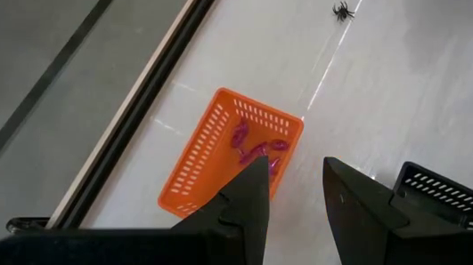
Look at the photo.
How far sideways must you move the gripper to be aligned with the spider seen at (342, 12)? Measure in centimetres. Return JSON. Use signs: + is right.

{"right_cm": 9.6}

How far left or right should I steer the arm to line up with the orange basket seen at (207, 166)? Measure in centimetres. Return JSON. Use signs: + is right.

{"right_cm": -9.2}

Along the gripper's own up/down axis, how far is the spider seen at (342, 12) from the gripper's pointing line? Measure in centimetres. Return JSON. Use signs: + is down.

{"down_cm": -5.9}

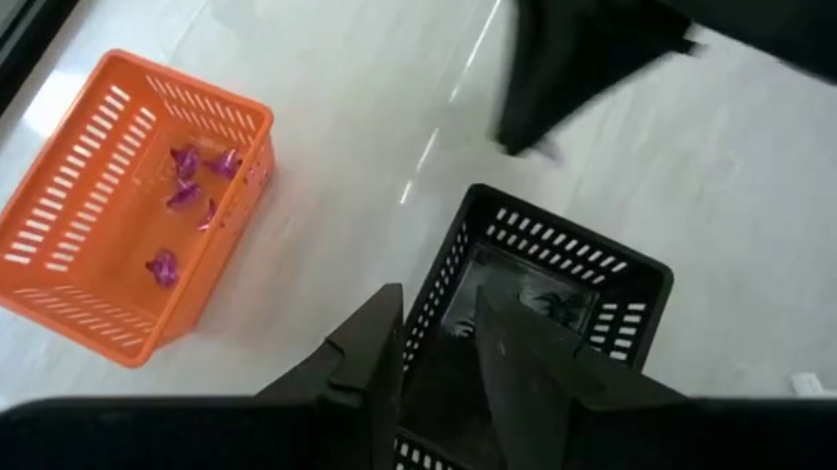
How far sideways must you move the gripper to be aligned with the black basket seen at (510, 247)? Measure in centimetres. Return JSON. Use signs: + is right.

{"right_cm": 5.7}

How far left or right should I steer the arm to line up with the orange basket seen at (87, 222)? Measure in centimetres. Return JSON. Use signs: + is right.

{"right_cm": -20.9}

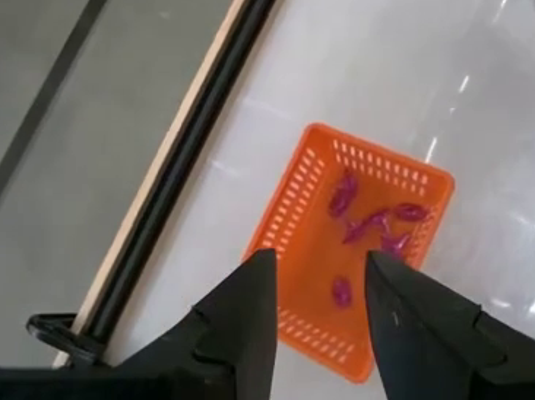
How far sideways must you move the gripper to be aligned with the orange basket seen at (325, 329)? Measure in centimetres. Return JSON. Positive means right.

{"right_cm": 2.5}

